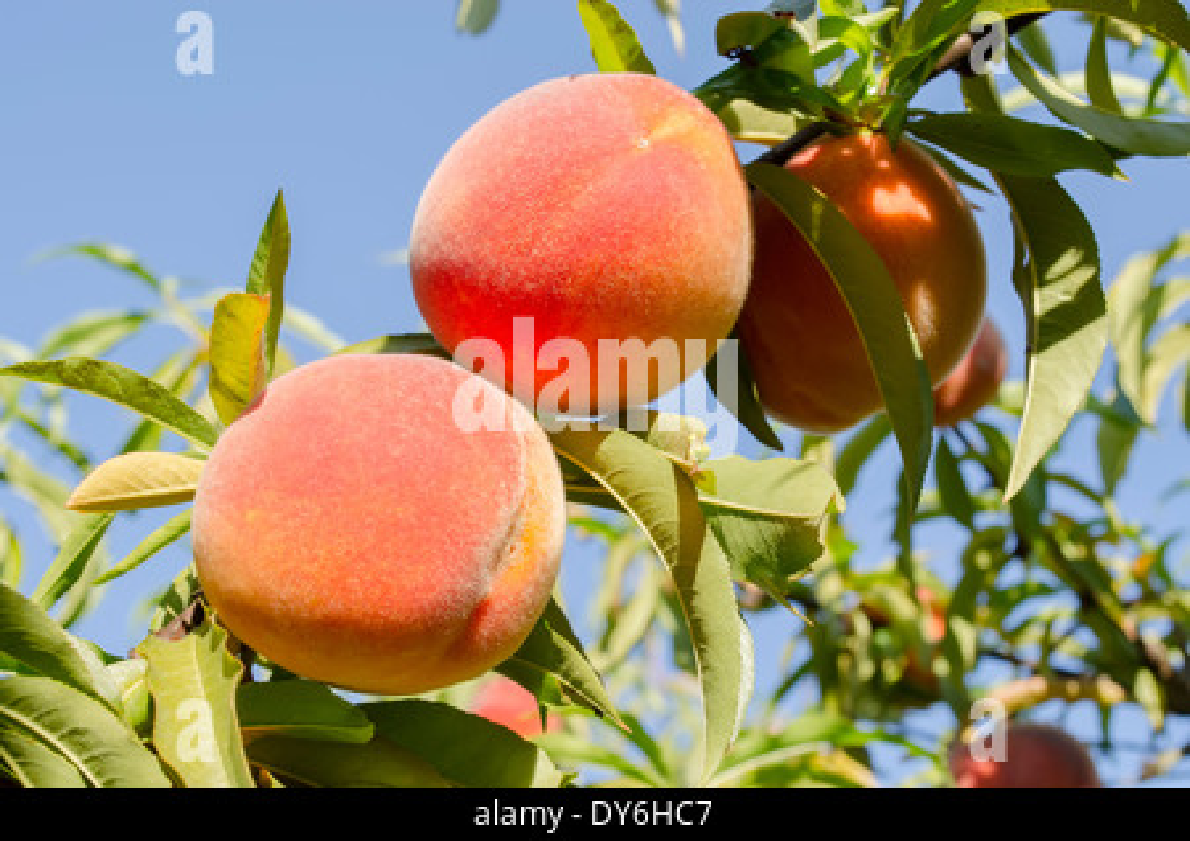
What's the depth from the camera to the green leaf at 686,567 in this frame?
425 mm
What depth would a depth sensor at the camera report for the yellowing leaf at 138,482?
419 mm
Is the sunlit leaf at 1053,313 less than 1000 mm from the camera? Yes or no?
yes
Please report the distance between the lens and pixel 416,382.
408 mm
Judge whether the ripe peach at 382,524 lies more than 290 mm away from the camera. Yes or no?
yes
